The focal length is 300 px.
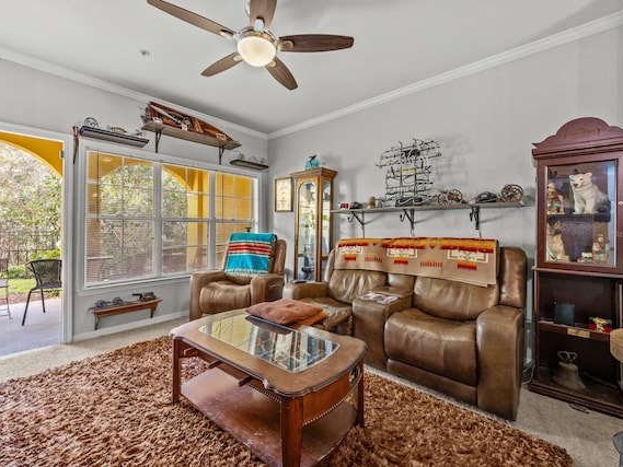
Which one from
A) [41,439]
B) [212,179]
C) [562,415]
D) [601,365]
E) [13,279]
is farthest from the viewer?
[13,279]

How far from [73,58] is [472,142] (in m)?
3.85

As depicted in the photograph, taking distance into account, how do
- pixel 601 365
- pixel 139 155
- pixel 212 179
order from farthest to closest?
pixel 212 179
pixel 139 155
pixel 601 365

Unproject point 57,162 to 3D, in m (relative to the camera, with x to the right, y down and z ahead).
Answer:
(-3.89, -1.09, 4.43)

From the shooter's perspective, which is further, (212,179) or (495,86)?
(212,179)

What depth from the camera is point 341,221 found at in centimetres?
394

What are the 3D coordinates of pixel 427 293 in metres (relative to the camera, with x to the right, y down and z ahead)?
(1.03, 0.54, 2.67)

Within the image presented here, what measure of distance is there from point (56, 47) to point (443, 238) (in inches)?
152

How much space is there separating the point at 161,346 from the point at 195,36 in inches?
110

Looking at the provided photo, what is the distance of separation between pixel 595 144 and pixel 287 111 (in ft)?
10.3

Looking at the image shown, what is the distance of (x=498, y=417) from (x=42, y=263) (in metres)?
5.09

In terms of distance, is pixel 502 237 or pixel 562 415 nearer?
pixel 562 415

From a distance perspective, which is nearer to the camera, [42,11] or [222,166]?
[42,11]

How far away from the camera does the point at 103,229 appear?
10.7 ft

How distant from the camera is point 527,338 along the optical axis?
2.62 meters

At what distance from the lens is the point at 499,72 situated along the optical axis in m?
2.76

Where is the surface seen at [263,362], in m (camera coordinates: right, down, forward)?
(-0.24, 0.65, 1.48)

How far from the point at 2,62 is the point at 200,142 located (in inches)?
77.1

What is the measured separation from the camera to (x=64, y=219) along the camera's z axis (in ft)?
9.53

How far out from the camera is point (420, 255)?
2.82 metres

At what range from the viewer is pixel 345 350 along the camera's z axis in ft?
5.32

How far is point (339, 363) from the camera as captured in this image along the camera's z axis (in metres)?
1.47

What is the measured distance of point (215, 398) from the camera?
178 cm
